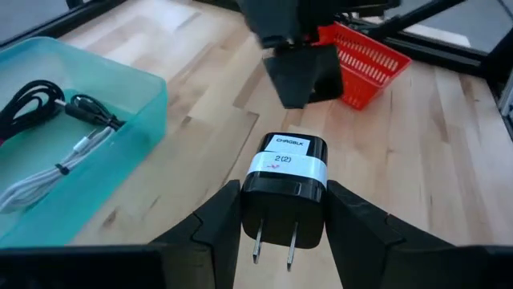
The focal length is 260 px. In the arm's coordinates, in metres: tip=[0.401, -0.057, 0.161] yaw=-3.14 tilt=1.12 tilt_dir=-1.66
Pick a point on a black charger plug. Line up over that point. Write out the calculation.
Black charger plug: at (284, 193)
Going straight down, the gripper lands at: (282, 192)
Gap right in the image ≈ -0.004 m
Gap up in the image ≈ -0.012 m
Image right, in the arm's axes = (cos(yaw), sin(yaw)) = (cos(-3.14), sin(-3.14)) = (-1.000, -0.002)
Image up, in the arm's axes = (-sin(yaw), cos(yaw)) = (0.002, -1.000)
Move = gap right × image right + gap up × image up = -0.004 × (-1.000, -0.002) + (-0.012) × (0.002, -1.000) = (0.004, 0.012) m
Goal = tip + move = (0.401, -0.057) + (0.004, 0.012) = (0.405, -0.045) m
Length of the move = √(0.004² + 0.012²) = 0.013 m
Lined up before the move (within 0.02 m)? 0.013 < 0.02, so yes
